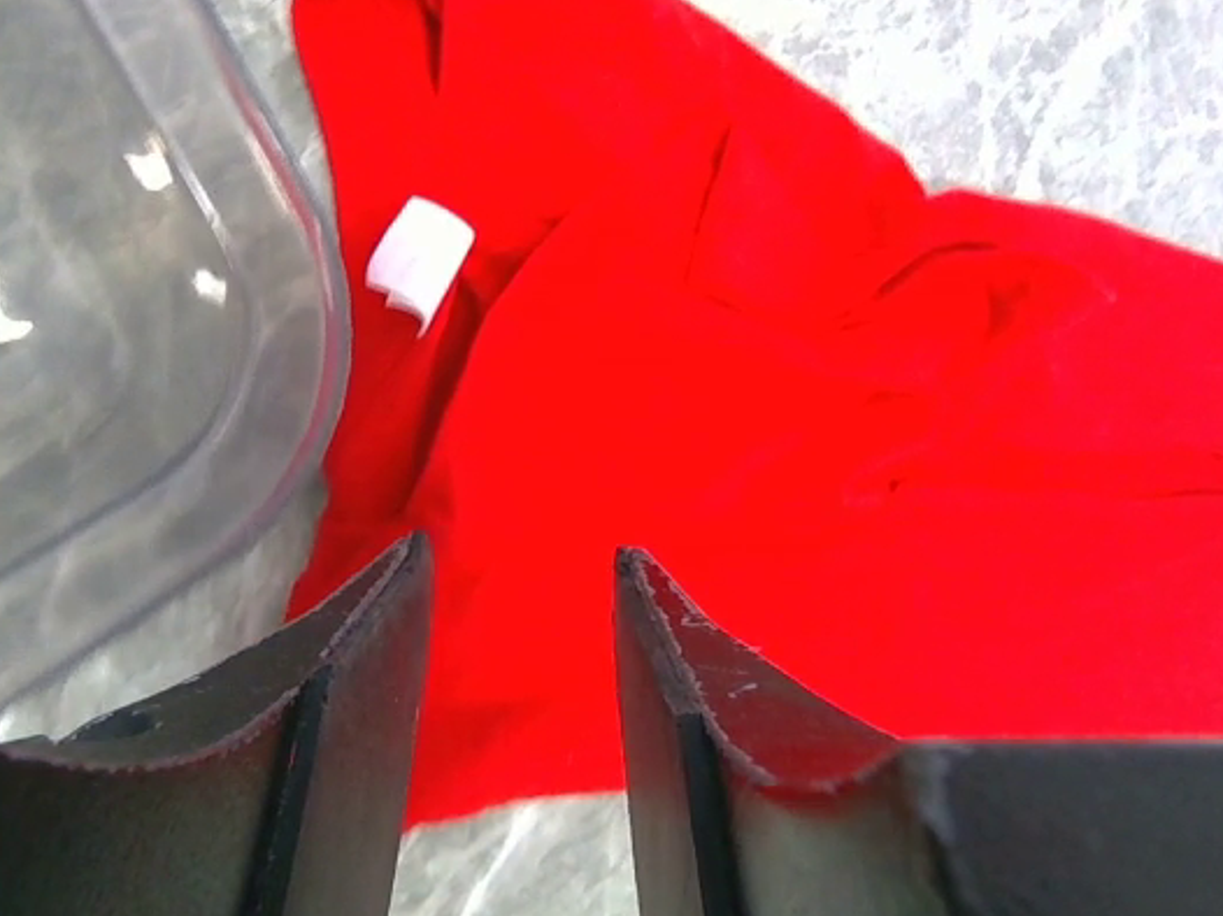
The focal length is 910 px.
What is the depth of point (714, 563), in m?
0.284
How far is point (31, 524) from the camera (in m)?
0.201
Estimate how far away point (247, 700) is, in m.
0.082
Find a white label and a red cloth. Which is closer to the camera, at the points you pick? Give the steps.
White label: at (417, 259), depth ≈ 21.3 cm
Red cloth: at (961, 449), depth ≈ 33.9 cm
Compare the depths: 21.3 < 33.9
Closer to the camera: white label
